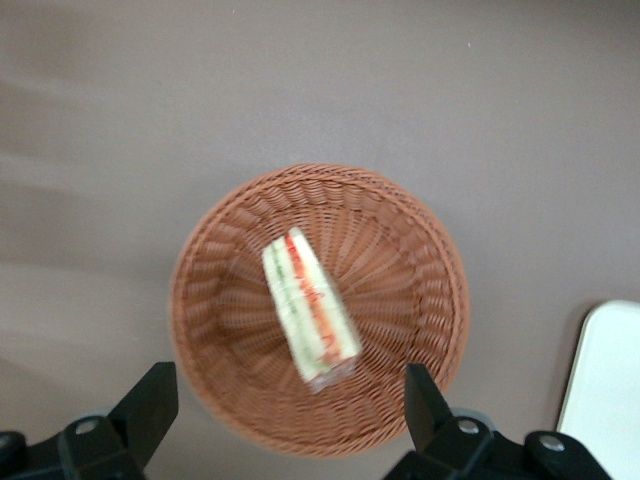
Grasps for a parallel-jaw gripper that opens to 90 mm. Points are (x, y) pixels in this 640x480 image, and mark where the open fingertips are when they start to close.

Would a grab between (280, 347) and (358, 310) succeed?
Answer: Yes

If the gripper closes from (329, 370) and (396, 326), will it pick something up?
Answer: No

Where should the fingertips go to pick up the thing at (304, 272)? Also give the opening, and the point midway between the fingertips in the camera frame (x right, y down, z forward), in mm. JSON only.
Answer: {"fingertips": [[275, 353], [360, 301]], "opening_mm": 86, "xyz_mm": [-4, 70, 332]}

